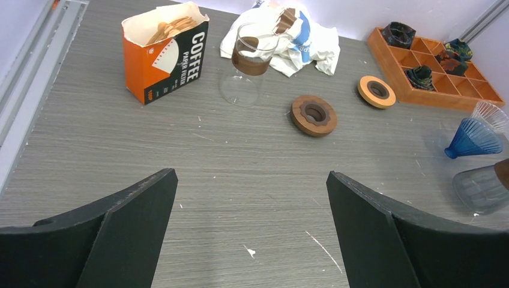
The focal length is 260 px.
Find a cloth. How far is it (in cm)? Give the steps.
Location: (418, 74)
Edges: (417, 67), (420, 89)
Span in the image = √((420 − 417)² + (89 − 67)²) = 22 px
Real span ≈ 5.8 cm
Distance from the camera = focal length × real span / span in the image = 260 × 5.8 / 22 = 68.5 cm
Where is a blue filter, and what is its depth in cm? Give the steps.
Location: (476, 141)
Edges: (470, 118), (474, 154)
Span in the image = √((474 − 470)² + (154 − 118)²) = 36 px
Real span ≈ 8.1 cm
Distance from the camera = focal length × real span / span in the image = 260 × 8.1 / 36 = 58.5 cm
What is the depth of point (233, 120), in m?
0.49
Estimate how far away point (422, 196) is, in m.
0.52
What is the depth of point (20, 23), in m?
0.49
